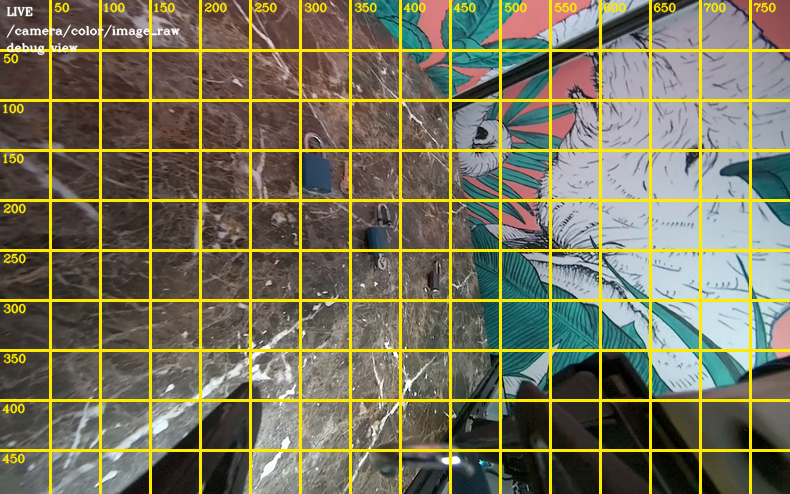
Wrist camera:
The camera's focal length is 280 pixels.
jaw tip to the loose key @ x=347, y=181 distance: 29.6 centimeters.
